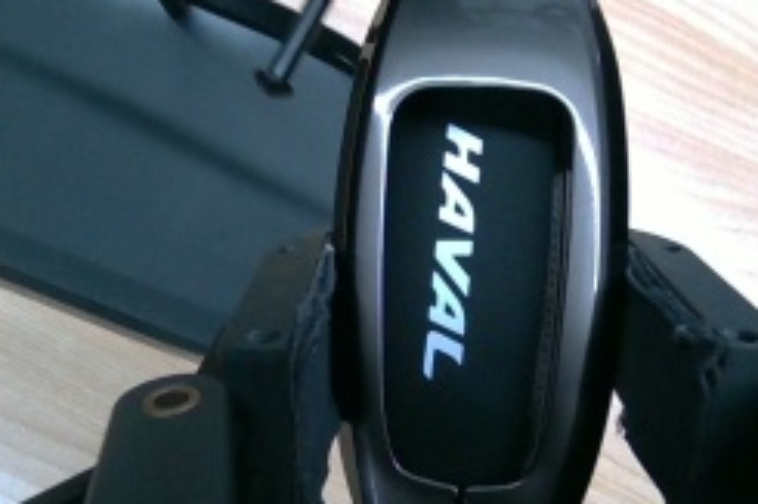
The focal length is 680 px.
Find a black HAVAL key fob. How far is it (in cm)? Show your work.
Pixel: (484, 190)
Edges: (338, 269), (617, 269)
Span in pixels = 617 - 338 = 279 px
Actual span: about 3.8 cm
Distance = focal length * actual span / span in pixels = 680 * 3.8 / 279 = 9.3 cm
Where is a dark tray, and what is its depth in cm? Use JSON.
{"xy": [35, 128], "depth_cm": 30.5}
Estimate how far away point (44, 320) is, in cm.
30.0
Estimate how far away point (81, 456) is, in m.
0.297
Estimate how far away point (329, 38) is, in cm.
31.8
